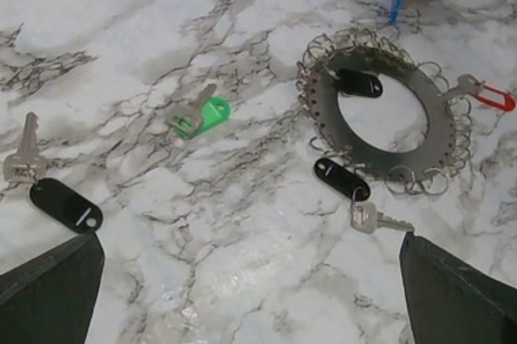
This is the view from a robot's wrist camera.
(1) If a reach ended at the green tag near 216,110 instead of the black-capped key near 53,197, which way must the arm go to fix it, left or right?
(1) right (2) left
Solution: (2)
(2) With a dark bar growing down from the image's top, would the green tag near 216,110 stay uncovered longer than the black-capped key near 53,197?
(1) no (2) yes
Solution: (1)
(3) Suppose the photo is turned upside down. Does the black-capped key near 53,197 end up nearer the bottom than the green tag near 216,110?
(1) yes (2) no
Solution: (2)
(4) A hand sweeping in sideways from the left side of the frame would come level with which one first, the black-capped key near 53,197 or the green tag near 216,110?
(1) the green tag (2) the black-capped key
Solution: (2)
